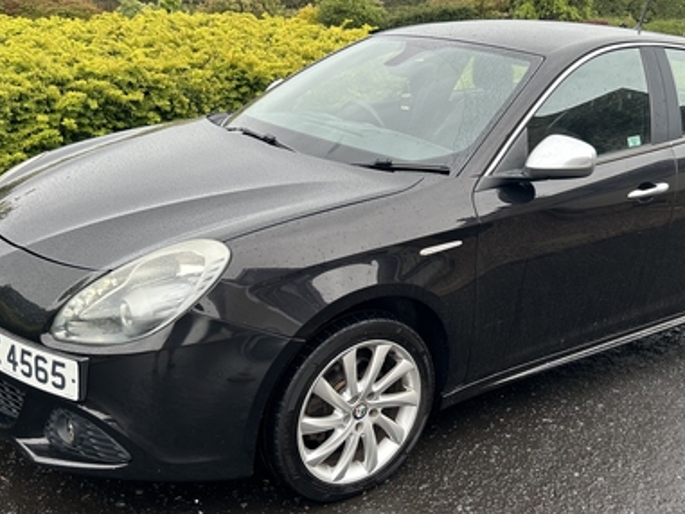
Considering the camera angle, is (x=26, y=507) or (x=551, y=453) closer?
(x=26, y=507)

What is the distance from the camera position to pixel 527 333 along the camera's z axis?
135 inches

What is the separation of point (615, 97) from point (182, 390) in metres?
2.24

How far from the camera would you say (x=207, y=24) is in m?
8.01

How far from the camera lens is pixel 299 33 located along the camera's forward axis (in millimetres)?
7783

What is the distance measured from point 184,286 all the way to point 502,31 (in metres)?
2.12

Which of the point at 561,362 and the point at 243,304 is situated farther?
the point at 561,362

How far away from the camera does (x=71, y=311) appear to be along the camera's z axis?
2.64 meters

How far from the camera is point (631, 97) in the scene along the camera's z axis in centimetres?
373

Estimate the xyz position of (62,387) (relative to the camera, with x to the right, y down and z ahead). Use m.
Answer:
(-0.84, 0.39, 2.61)

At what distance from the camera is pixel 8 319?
2.73 m

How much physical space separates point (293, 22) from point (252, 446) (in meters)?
6.53

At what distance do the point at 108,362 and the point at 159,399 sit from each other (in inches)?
7.3

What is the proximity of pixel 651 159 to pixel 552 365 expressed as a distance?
995 mm

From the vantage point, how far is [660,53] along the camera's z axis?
3.93 meters

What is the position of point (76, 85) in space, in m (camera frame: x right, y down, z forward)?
(-1.63, -1.06, 5.39)

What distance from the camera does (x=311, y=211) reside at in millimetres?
2893

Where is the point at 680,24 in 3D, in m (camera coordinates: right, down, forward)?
(13.90, -9.57, 35.18)

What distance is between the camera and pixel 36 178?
3.46 m

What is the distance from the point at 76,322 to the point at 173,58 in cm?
376
